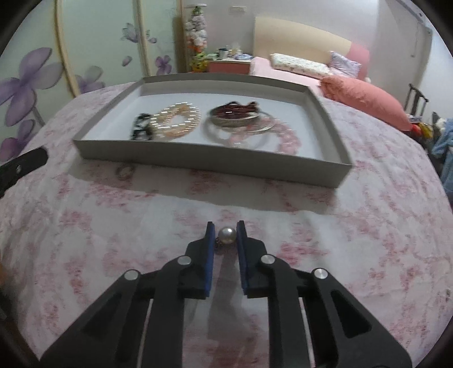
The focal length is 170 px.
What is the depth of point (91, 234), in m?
0.120
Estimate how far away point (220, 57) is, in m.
1.551
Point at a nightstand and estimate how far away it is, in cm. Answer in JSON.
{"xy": [220, 65], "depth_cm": 156.9}
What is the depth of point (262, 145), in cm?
18.9
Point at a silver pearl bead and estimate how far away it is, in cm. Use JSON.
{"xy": [227, 234], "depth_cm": 12.1}
